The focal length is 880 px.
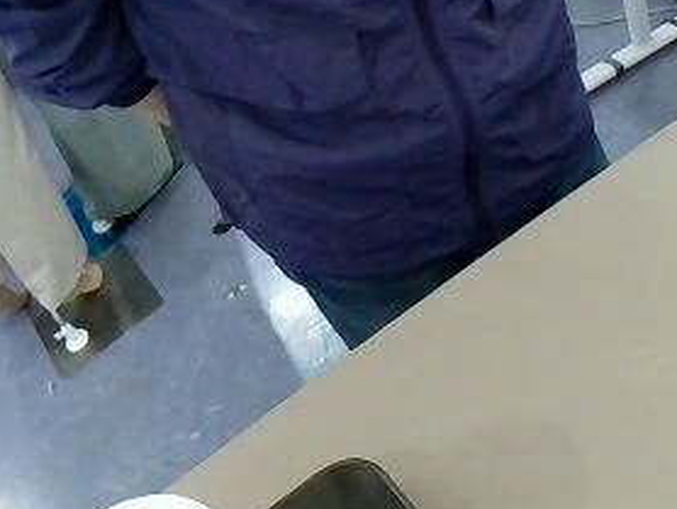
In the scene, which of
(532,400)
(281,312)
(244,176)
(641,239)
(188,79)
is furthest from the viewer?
(281,312)

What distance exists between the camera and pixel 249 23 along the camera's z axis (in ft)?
1.974

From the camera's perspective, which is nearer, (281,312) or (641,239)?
(641,239)

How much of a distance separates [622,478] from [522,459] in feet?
0.202

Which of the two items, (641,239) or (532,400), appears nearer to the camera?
(532,400)

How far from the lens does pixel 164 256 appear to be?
6.841 ft

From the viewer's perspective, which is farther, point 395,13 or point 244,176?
point 244,176

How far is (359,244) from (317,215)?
0.157ft

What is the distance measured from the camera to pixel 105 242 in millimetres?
2196

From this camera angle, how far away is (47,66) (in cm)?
64.0

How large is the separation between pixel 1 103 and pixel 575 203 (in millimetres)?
1417

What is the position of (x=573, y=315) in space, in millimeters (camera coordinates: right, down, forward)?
(153, 39, 563)

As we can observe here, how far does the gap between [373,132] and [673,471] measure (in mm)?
343

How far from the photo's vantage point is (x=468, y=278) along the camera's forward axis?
2.005ft

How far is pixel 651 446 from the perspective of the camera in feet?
1.589

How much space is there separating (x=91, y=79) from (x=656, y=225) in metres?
0.435

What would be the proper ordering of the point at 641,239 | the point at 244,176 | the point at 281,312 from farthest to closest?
the point at 281,312 > the point at 244,176 > the point at 641,239

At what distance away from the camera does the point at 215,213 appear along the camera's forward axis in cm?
212.3

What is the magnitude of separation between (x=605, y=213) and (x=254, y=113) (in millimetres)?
270

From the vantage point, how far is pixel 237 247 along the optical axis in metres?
2.023

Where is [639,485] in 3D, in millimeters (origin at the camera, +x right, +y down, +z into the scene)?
(171, 131, 472)

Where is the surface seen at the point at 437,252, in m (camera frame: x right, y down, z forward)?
(0.086, -0.003, 0.772)

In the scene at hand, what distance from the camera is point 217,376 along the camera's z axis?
1795 mm
